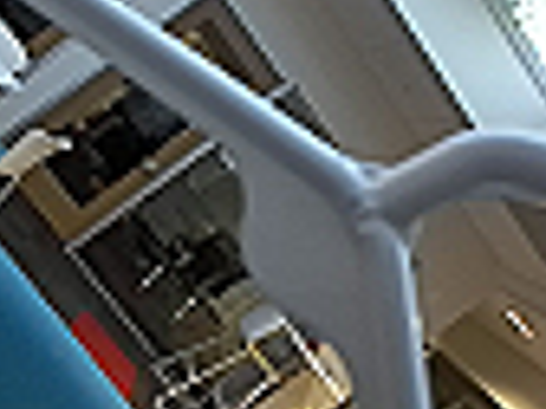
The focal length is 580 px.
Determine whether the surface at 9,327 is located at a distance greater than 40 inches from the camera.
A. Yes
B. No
A
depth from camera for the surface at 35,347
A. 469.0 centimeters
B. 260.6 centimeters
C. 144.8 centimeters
C
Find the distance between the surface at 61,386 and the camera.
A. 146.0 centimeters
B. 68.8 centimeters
A
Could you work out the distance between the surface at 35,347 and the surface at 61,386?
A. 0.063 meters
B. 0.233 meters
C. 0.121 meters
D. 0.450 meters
C
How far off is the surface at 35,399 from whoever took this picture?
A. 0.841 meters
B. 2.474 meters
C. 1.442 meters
C
